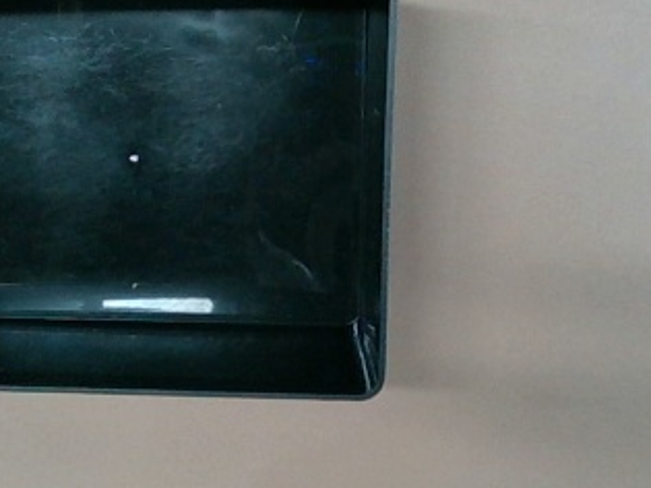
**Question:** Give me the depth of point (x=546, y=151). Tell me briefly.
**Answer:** Close to 20.4 inches.

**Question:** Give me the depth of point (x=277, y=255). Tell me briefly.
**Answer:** Roughly 20.9 inches.

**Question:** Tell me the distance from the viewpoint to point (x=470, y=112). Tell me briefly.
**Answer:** The depth is 20.2 inches.

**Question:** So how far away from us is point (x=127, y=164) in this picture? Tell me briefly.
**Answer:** 20.4 inches, roughly.

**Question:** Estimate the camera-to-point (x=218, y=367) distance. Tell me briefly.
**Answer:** Depth: 18.9 inches.

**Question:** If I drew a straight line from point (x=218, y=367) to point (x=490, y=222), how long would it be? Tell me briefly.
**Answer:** Somewhere around 7.9 inches.

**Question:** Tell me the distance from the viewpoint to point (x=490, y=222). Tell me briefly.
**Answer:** 20.8 inches.

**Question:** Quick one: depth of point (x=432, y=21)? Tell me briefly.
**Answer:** Maybe 19.7 inches.

